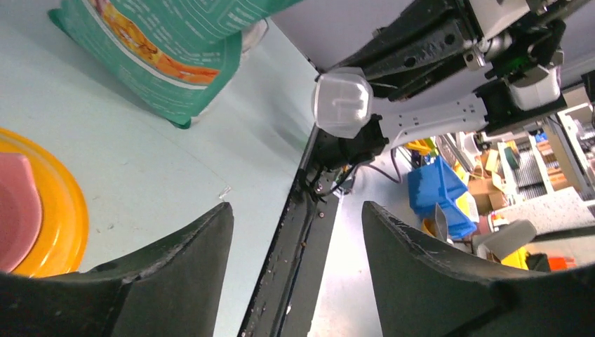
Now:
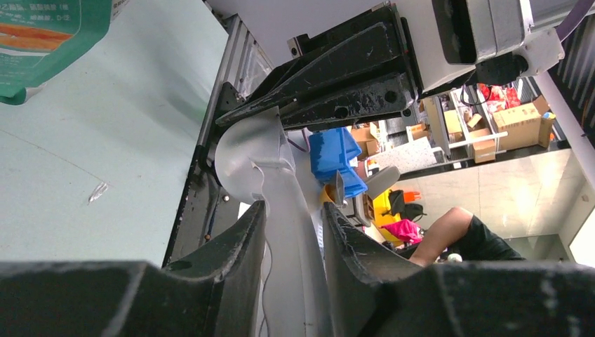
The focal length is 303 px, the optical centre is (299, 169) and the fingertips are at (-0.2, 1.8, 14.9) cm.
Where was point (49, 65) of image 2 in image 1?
[205, 97]
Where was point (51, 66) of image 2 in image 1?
[206, 98]
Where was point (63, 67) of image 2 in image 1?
[212, 98]
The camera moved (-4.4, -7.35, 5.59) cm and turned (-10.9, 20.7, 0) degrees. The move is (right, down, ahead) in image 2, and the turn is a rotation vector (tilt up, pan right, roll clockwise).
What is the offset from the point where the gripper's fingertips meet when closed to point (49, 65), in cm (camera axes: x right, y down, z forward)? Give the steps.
In image 1: (205, 97)
Lens distortion: small
With the camera's turn undone = (205, 97) rotated by (10.9, -20.7, 0) degrees = (48, 7)
Shift in y = 7 − 65 = -58 px
Pixels from centre = 7 − 169 = -162 px
Depth = (focal length × move down − pixels from centre × move ahead) ÷ shift = (303 × (-7.35) − (-162) × 5.59) ÷ (-58) = (-2227.05 − (-905.58)) ÷ (-58) = -1321.47 ÷ (-58) = 22.8 cm
Right of the camera ≈ -19.1 cm
Down from the camera ≈ -7.9 cm
From the fingertips = (right, down, depth) − fingertips = (-19.1, -7.9, 22.8) − (-0.2, 1.8, 14.9) = (-18.9, -9.7, 7.9) cm
Would closing now pinch that exact spot? no
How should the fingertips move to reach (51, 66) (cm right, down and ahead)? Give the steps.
In image 1: (206, 98)
Lens distortion: small
With the camera's turn undone = (206, 98) rotated by (10.9, -20.7, 0) degrees = (50, 9)
Shift in y = 9 − 66 = -57 px
Pixels from centre = 9 − 169 = -160 px
Depth = (focal length × move down − pixels from centre × move ahead) ÷ shift = (303 × (-7.35) − (-160) × 5.59) ÷ (-57) = (-2227.05 − (-894.4)) ÷ (-57) = -1332.65 ÷ (-57) = 23.4 cm
Right of the camera ≈ -19.4 cm
Down from the camera ≈ -8.1 cm
From the fingertips = (right, down, depth) − fingertips = (-19.4, -8.1, 23.4) − (-0.2, 1.8, 14.9) = (-19.2, -9.9, 8.5) cm
Would closing now pinch that exact spot? no
